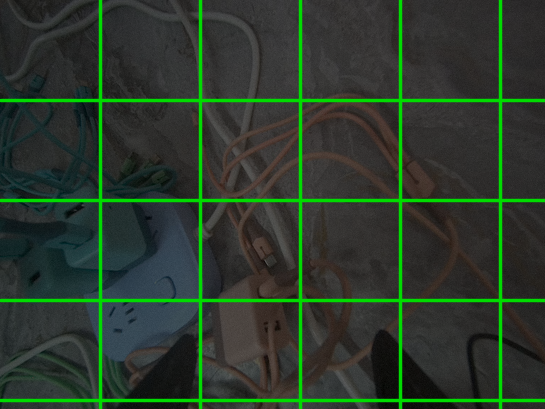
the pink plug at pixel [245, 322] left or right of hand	Left.
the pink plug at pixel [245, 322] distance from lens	0.130 meters.
